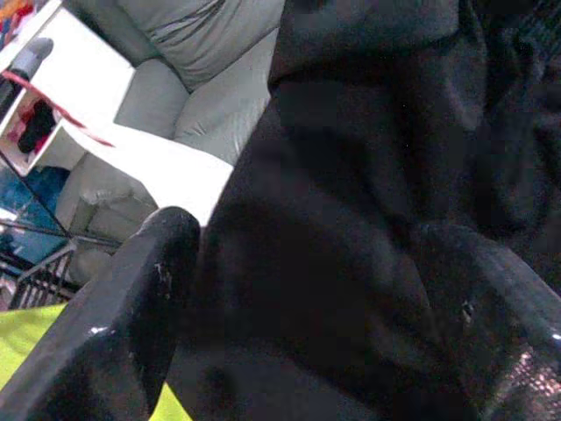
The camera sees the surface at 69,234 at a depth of 91.8 cm.
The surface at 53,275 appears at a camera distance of 106.8 cm.
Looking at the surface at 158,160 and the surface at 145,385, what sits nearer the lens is the surface at 145,385.
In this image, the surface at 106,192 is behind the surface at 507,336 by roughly 84.5 cm.
